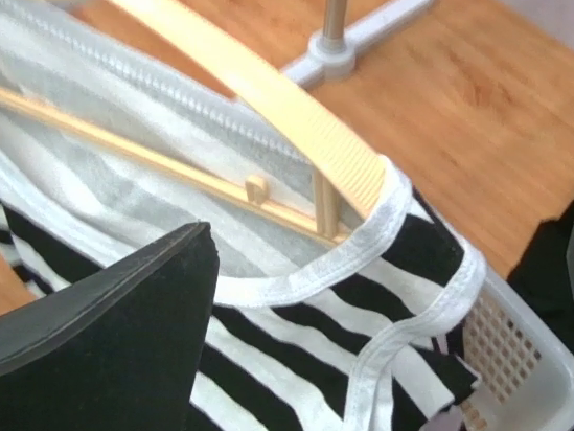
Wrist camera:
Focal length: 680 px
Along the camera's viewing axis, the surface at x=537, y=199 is 69 centimetres out.
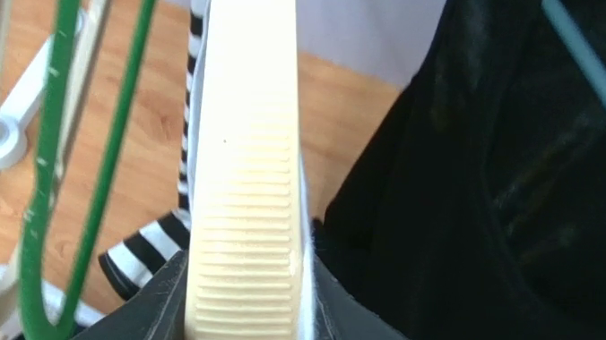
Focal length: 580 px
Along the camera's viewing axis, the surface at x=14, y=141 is 58 centimetres out.
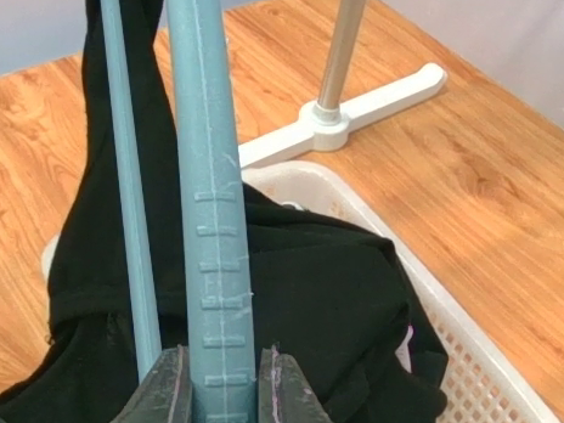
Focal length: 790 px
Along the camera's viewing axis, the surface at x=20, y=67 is 99 centimetres out.
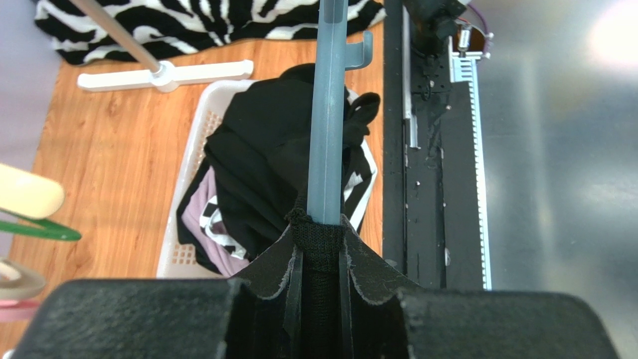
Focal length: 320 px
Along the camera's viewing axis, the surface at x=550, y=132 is 54 centimetres out.
